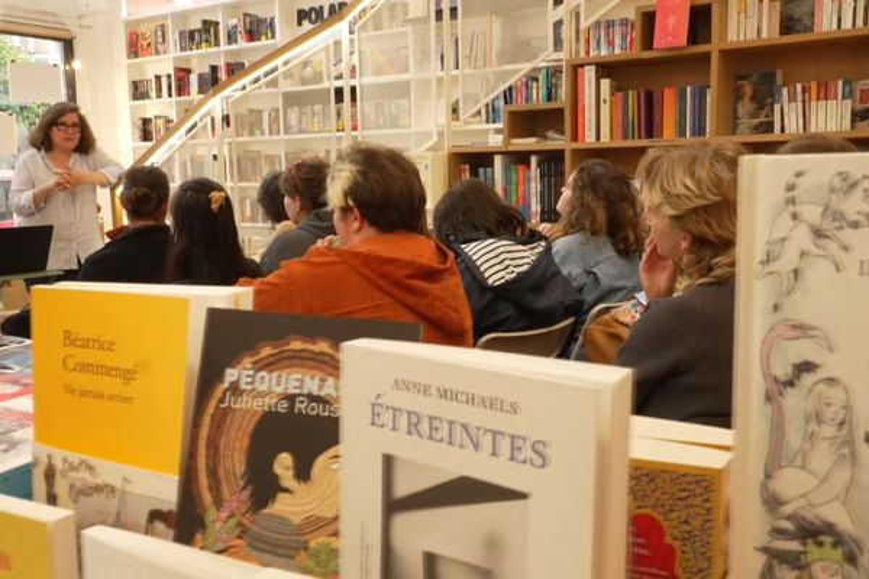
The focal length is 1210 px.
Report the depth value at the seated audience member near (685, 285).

283 centimeters

